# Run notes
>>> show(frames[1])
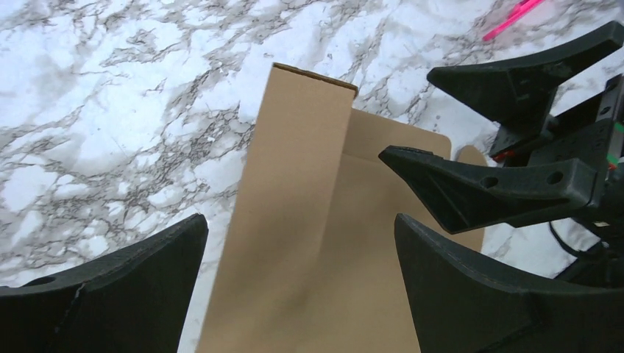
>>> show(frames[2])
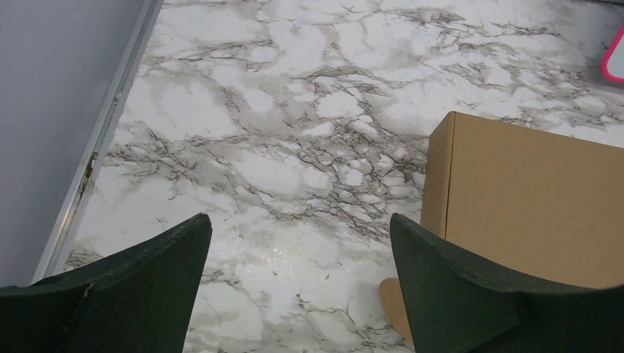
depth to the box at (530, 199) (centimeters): 31.2
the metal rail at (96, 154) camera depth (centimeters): 38.0
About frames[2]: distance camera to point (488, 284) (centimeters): 6.9
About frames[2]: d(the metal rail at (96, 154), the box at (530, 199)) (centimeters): 48.3
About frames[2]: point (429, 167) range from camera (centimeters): 37.3
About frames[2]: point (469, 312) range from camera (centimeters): 7.6
